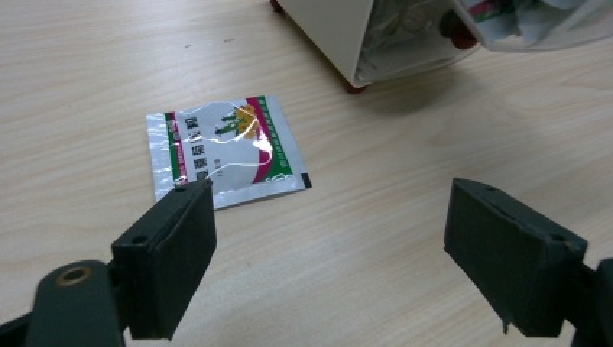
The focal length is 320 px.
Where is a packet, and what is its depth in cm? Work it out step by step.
Location: (224, 142)
Opposite edges: (153, 167), (294, 141)
Span in the image = sqrt((294 - 153)^2 + (167 - 141)^2) = 143 px
True span ≈ 8.2 cm
Depth = focal length * true span / span in the image = 320 * 8.2 / 143 = 18.3 cm
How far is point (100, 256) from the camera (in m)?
0.147
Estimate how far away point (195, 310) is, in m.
0.139
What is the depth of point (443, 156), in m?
0.207
